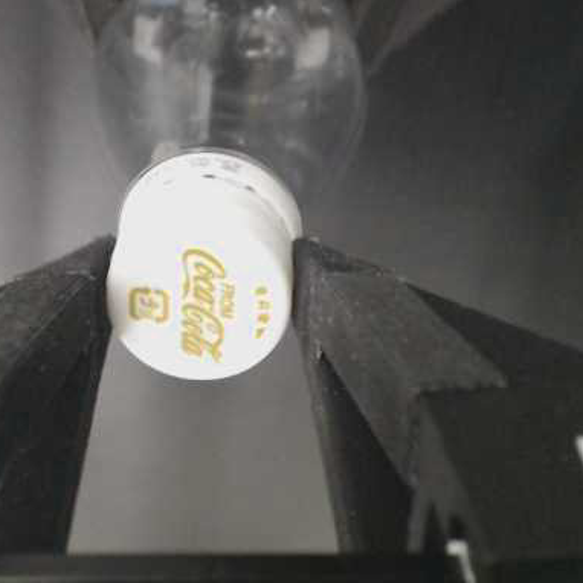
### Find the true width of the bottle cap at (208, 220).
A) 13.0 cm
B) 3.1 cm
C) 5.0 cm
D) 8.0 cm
B)

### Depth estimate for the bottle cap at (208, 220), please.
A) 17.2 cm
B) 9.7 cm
A)

